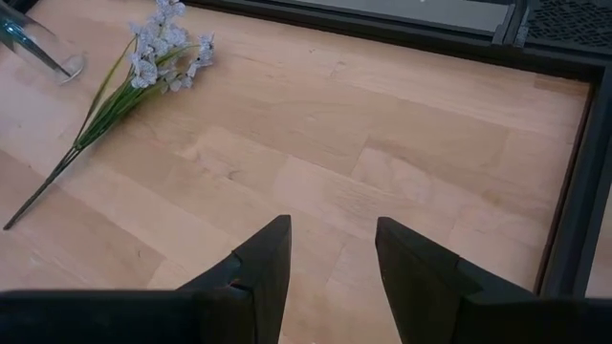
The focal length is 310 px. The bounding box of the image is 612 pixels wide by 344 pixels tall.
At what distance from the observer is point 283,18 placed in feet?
1.27

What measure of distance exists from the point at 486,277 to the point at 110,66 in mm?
523

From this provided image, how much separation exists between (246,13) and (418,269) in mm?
426

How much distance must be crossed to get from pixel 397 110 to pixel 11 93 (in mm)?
567

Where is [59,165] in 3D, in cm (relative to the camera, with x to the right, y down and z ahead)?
(-30.0, -0.9, 37.1)

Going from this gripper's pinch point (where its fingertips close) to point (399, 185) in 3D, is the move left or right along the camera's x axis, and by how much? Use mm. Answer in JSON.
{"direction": "right", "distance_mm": 72}

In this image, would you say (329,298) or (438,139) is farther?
(438,139)

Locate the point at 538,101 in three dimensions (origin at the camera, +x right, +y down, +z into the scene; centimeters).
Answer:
(21.0, -6.5, 27.6)

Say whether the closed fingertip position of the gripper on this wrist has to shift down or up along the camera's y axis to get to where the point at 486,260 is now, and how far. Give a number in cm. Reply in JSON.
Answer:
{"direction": "down", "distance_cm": 4.9}

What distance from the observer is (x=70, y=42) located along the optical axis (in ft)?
1.60

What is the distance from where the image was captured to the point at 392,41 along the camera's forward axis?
1.109 ft

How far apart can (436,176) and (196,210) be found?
232 millimetres

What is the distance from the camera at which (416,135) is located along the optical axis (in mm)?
290

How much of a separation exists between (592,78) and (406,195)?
0.19m

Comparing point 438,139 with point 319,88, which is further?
point 319,88

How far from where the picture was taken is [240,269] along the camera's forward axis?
0.07 metres

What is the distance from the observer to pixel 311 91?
33.9 centimetres

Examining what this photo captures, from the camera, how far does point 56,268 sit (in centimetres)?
32.1

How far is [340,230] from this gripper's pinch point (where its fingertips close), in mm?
165

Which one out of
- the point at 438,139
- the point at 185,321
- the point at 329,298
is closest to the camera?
the point at 185,321

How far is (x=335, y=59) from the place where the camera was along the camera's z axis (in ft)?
1.15

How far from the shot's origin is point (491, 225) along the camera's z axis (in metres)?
0.24

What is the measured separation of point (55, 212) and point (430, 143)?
1.363 feet

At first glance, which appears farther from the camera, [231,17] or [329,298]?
[231,17]

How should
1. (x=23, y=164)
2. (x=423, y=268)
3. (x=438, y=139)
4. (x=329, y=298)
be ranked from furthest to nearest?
(x=23, y=164) → (x=438, y=139) → (x=329, y=298) → (x=423, y=268)

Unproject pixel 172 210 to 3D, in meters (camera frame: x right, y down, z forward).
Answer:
(-0.138, 0.038, 0.317)

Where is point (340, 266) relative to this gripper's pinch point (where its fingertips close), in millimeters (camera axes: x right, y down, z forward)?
(18, 59, 149)
